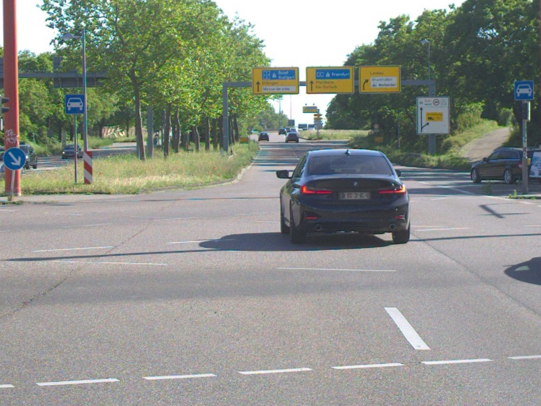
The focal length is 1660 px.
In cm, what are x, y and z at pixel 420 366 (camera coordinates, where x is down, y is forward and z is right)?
(115, 1180, 106)

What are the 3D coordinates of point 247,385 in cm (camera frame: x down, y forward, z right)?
(119, 1095, -15)

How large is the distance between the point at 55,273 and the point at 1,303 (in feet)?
11.8

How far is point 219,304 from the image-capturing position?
16.0 m

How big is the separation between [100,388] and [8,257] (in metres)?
11.7

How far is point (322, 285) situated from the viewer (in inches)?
716

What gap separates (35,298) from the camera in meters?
16.6

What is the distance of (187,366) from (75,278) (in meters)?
7.28

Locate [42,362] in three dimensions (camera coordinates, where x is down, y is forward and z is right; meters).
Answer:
(1.13, 11.80, -1.62)

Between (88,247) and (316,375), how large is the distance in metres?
13.3

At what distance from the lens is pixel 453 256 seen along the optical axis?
886 inches

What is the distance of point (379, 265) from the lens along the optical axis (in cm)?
2067

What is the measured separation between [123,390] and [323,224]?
13.6 metres

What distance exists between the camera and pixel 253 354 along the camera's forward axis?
40.5 feet

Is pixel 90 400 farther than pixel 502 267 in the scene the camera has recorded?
No

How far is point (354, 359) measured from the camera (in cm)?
1212

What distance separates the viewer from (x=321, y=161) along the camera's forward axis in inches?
1004

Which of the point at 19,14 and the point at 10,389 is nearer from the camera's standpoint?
the point at 10,389

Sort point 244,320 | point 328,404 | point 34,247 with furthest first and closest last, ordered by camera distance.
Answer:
point 34,247, point 244,320, point 328,404

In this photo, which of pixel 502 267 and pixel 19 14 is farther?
pixel 19 14

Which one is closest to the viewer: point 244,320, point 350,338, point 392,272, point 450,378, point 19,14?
point 450,378

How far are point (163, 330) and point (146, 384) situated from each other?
119 inches

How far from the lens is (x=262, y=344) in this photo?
13.0m
